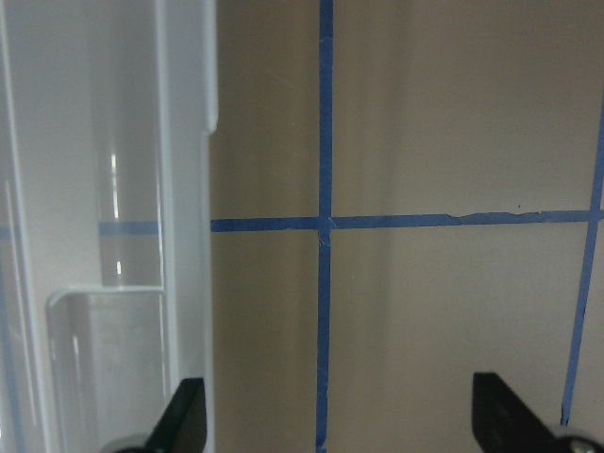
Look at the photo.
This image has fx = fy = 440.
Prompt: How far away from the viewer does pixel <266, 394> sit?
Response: About 0.377 m.

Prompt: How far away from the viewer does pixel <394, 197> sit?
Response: About 0.357 m.

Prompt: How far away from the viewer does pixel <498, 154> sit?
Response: About 0.361 m.

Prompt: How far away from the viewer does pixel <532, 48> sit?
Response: About 0.346 m.

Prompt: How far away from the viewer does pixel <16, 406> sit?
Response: About 0.348 m.

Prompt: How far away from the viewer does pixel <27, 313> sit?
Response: About 0.334 m.

